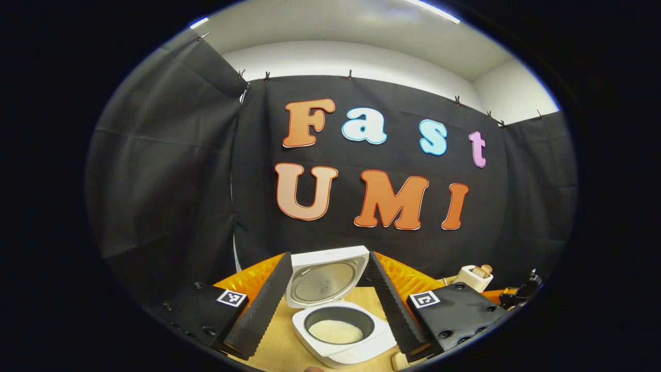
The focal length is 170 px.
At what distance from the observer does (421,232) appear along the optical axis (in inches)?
29.50

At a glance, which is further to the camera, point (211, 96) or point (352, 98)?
point (352, 98)

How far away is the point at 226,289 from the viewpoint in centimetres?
7.5

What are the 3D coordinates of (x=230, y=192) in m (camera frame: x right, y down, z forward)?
(-0.543, 0.034, 0.782)

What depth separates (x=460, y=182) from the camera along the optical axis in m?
0.742

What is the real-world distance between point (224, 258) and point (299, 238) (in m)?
0.450

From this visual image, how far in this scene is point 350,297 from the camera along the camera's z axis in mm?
607

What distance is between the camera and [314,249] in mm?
783

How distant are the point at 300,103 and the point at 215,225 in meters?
0.857

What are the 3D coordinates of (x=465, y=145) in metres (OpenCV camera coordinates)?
(0.855, -0.300, 0.745)

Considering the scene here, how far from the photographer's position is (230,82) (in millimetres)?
618

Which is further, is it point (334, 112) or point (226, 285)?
point (334, 112)

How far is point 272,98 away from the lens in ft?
2.615

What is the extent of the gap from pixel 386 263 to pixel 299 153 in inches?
29.31

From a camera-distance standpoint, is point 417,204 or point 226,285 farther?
point 417,204

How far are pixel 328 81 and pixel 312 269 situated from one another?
1035 mm

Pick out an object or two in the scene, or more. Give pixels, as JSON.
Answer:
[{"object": "white rice cooker", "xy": [340, 336]}, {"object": "wooden table", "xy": [282, 349]}]

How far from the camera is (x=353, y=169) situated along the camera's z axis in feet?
2.543
